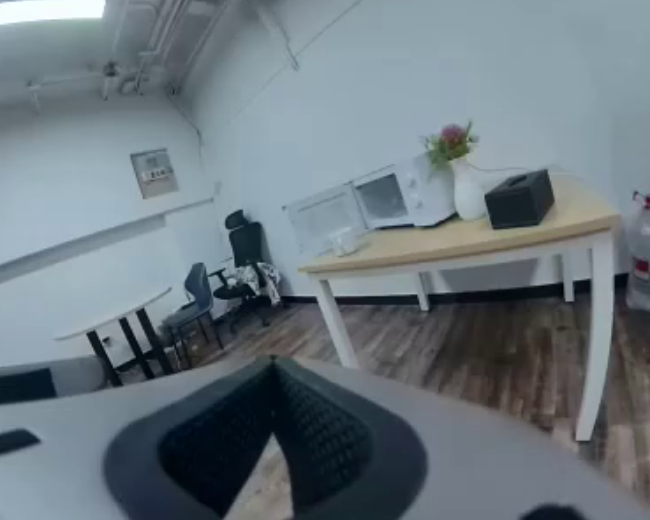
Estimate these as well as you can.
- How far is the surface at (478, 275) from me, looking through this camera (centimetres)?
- approximately 170.5 cm
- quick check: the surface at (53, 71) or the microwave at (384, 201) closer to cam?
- the microwave at (384, 201)
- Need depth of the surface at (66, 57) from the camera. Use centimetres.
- approximately 143.2 cm
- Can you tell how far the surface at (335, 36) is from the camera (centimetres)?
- approximately 155.3 cm
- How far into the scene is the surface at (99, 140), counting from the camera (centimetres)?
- approximately 211.3 cm
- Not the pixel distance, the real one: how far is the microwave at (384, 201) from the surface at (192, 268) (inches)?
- approximately 80.5 in
